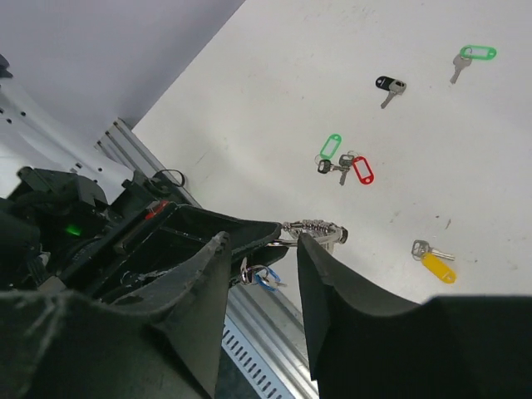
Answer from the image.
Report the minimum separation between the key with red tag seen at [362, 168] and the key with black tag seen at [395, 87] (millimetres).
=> 90 mm.
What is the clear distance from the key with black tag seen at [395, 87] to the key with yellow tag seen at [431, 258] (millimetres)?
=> 221 mm.
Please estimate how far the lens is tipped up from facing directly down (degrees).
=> 28°.
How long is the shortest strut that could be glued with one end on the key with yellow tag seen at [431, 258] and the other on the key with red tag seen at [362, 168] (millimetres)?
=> 108 mm.
